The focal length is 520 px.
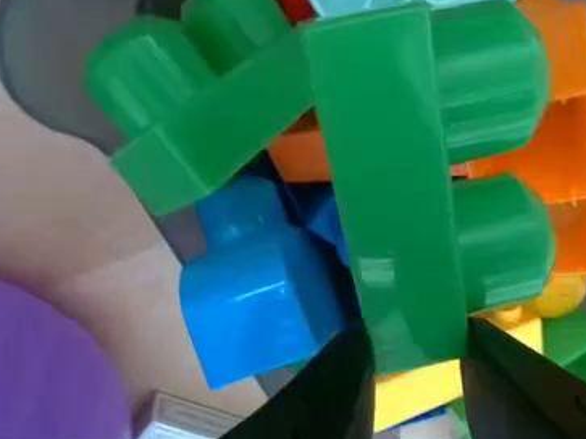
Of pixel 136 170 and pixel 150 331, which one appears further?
pixel 150 331

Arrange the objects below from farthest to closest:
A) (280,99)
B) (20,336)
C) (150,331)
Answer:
1. (150,331)
2. (20,336)
3. (280,99)

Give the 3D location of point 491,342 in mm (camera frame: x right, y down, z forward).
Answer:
(34, 21, 86)

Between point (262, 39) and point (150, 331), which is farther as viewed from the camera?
point (150, 331)

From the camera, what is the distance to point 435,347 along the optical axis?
0.303ft

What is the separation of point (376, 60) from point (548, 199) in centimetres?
8.6

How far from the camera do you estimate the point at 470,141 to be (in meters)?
0.088

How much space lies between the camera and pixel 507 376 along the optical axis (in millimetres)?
72

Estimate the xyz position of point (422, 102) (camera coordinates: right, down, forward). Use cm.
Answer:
(2.0, -1.8, 7.9)

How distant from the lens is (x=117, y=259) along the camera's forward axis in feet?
0.754

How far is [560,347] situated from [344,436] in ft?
0.480

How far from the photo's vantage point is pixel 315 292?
144mm

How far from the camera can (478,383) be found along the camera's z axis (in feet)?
0.275

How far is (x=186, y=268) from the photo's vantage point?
147 millimetres

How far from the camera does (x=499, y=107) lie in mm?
85

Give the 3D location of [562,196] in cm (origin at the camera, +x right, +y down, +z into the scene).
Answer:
(7.5, -0.7, 13.7)

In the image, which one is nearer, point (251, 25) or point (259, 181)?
point (251, 25)

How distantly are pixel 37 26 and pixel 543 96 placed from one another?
6.24 inches

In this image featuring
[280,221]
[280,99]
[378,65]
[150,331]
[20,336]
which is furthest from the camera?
[150,331]

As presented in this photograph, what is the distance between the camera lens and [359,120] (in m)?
0.081

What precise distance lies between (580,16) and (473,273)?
0.078m

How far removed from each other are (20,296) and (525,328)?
16.7 centimetres

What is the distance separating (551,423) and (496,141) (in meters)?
0.049
